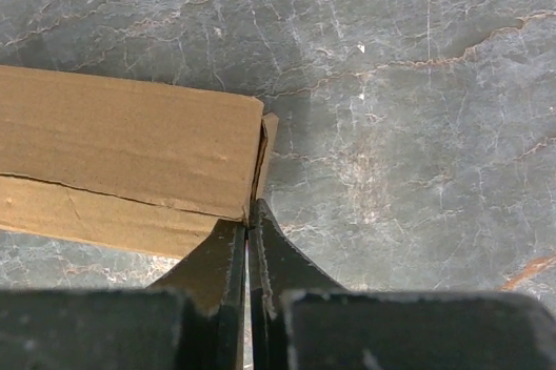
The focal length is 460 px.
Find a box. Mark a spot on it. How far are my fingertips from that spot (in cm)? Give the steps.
Where the fingertips would meet: at (247, 208), depth ≈ 15.0 cm
Box: at (95, 160), depth ≈ 14.5 cm
Forward = object depth - fingertip depth = 14.5 - 15.0 = -0.5 cm
Right of the fingertips ≈ -4.8 cm
Down from the fingertips ≈ -1.6 cm
Distance = sqrt(forward^2 + right^2 + down^2) = sqrt((-0.5)^2 + (-4.8)^2 + (-1.6)^2) = 5.1 cm
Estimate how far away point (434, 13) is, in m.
0.22
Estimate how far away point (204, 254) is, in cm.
9.6
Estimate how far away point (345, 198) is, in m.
0.24
